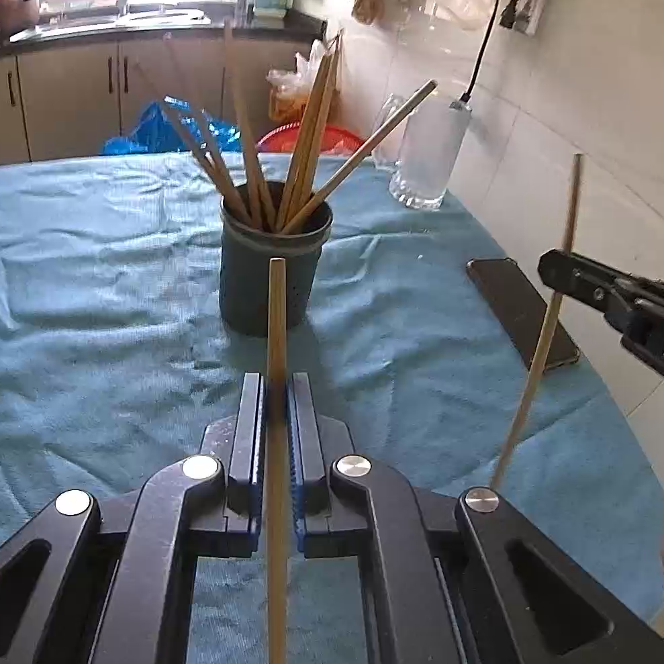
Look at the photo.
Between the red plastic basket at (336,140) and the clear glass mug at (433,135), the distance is 529mm.
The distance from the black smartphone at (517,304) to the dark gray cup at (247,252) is 310mm.
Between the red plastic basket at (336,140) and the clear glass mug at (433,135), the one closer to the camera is the clear glass mug.
